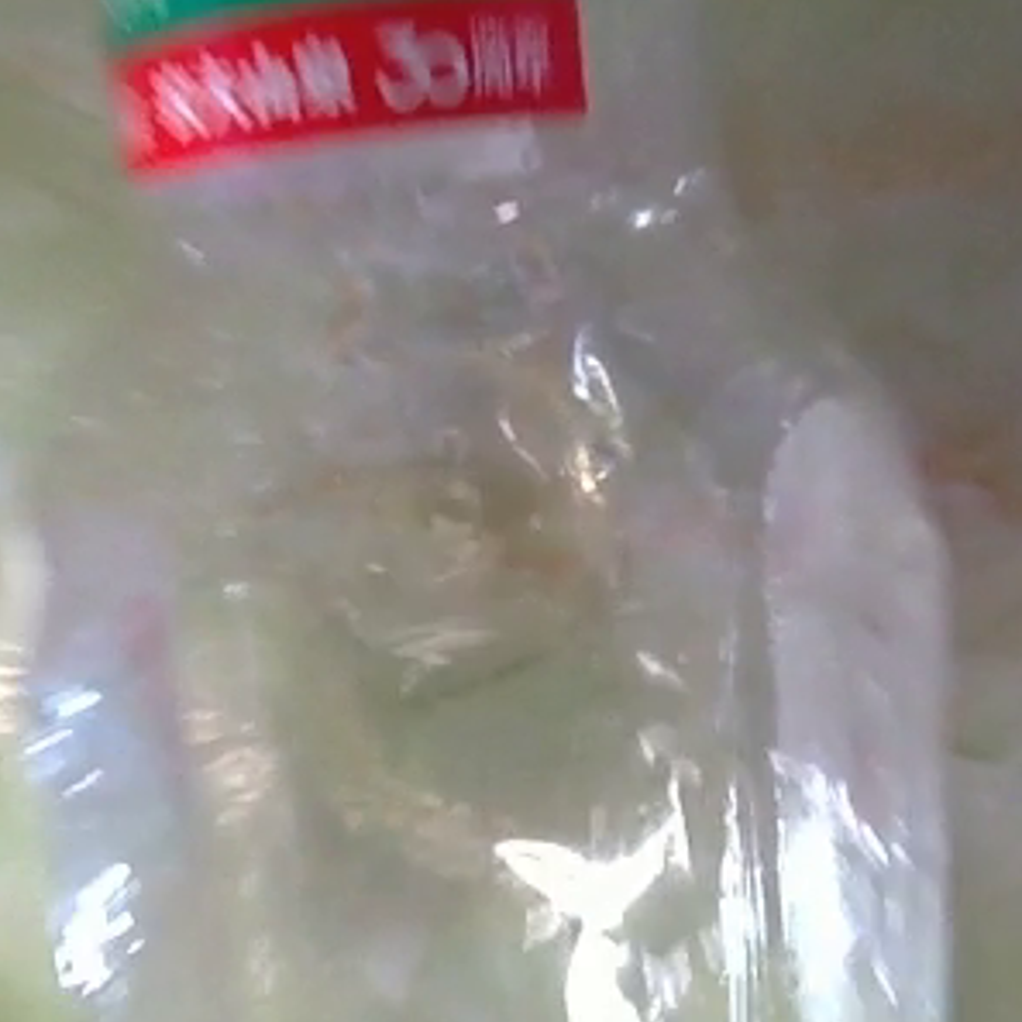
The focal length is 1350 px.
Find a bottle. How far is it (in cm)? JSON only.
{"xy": [486, 662], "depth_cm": 14.0}
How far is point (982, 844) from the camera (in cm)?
15.0
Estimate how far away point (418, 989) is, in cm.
15.4
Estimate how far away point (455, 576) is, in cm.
13.7
